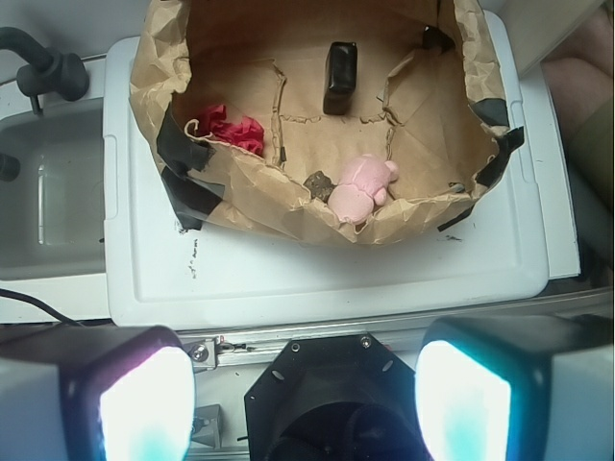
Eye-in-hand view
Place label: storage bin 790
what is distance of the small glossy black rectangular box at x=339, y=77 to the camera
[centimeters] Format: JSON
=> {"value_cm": 26.0}
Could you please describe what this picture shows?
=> A brown paper enclosure with black tape on a white surface holds a pink toy, a glossy black object, a crumpled red item and a small brown object, with a grey sink to the left and gripper parts at the bottom.
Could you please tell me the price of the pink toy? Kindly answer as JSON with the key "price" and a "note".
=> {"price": null, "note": "The price can't be told from the photo."}
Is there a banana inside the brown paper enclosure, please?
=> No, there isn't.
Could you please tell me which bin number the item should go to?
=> The item should go to storage bin 790.
